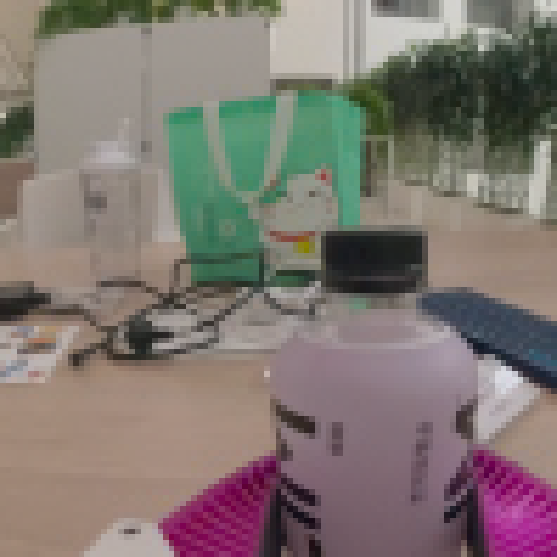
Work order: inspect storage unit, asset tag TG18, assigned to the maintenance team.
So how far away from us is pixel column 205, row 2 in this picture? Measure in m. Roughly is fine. 2.9 m.
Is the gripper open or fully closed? The gripper is open, with its two sides apart around the object in front.
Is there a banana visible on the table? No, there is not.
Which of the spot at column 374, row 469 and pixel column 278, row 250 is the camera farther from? Pixel column 278, row 250.
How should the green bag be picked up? Lift it gently by its handles.
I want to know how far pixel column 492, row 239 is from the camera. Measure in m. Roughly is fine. 1.0 m.
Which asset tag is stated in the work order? The stated asset tag is TG18.
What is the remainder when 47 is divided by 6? The remainder is 5.
